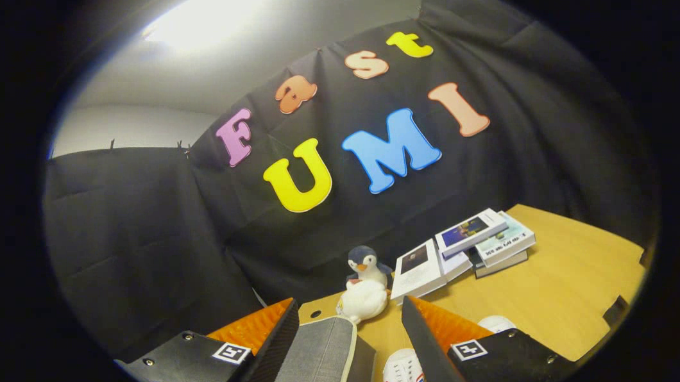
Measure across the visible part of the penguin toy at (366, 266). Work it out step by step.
True size ≈ 13.3 cm
Edges: (349, 266), (388, 267)
Apparent size = √((388 - 349)² + (267 - 266)²) = 39 px
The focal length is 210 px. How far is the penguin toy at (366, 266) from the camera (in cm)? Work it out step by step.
Distance from the camera = focal length × true size / apparent size = 210 × 13.3 / 39 = 71.6 cm
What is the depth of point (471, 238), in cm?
55.5
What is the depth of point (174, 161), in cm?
92.3
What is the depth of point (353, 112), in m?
0.834
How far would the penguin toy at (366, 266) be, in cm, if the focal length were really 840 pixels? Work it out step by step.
Distance from the camera = focal length × true size / apparent size = 840 × 13.3 / 39 = 286.5 cm
